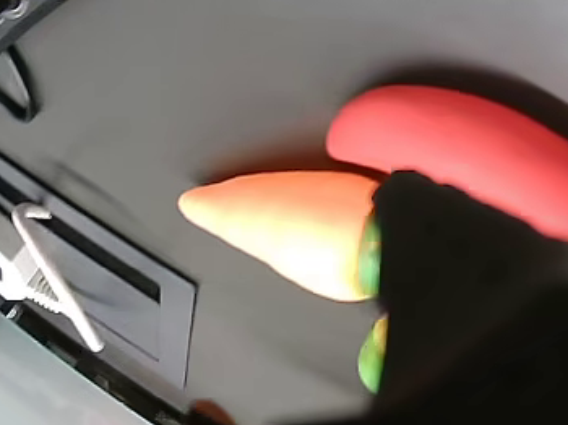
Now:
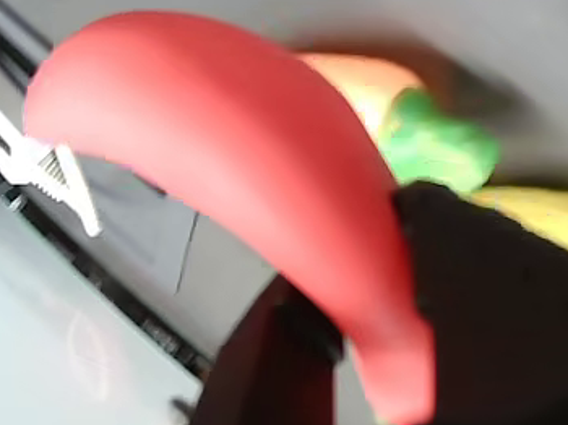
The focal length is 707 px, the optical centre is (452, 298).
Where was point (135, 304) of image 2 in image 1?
[145, 397]
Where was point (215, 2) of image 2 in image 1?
[177, 124]
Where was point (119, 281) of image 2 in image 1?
[125, 377]
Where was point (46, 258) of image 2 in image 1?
[51, 364]
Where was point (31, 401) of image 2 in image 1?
out of view
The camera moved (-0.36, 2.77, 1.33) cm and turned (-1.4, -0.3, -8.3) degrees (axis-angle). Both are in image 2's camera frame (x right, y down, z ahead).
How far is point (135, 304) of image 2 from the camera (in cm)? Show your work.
In image 1: (145, 397)
Lens distortion: too large to triangulate
Depth ≈ 51.9 cm
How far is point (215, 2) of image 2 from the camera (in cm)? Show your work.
In image 1: (177, 124)
Lens distortion: too large to triangulate
Depth ≈ 26.1 cm
